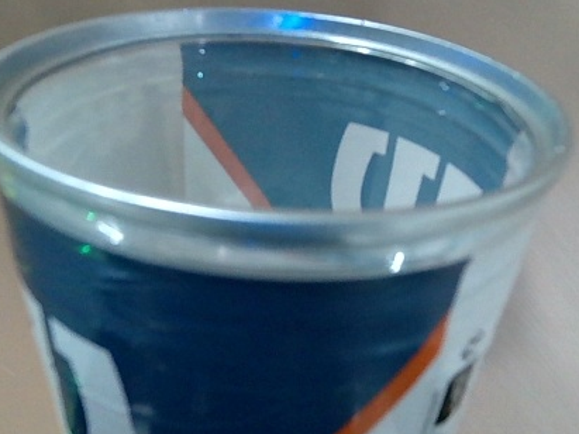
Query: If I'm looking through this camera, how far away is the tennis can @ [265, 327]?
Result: 76 millimeters
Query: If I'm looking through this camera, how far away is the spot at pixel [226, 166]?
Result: 179 millimeters
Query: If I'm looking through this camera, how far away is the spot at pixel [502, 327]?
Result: 187 millimeters
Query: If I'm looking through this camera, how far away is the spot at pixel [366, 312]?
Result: 94 millimeters
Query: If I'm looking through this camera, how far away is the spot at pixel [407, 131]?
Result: 160 millimeters
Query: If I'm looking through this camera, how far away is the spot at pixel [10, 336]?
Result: 254 millimeters
